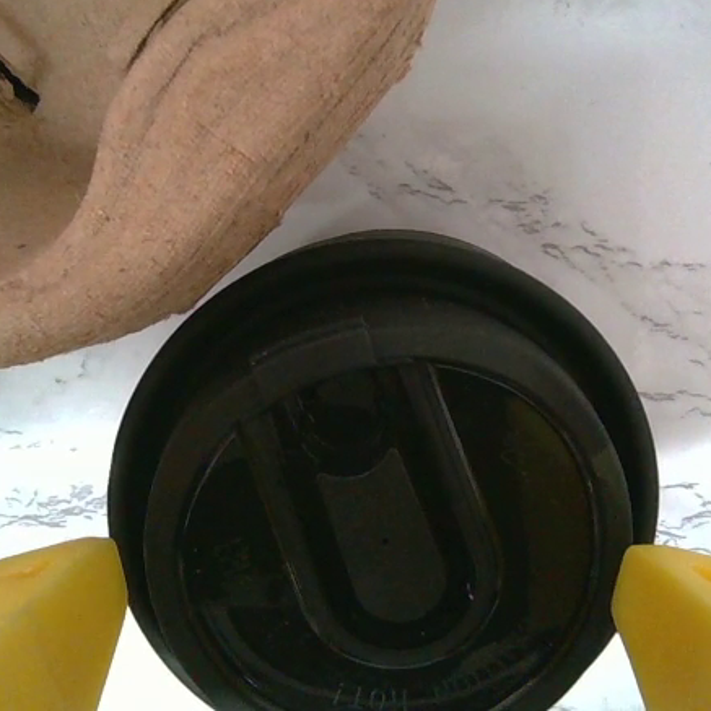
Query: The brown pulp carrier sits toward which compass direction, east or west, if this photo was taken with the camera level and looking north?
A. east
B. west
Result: B
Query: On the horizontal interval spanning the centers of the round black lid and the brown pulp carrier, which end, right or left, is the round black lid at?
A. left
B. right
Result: B
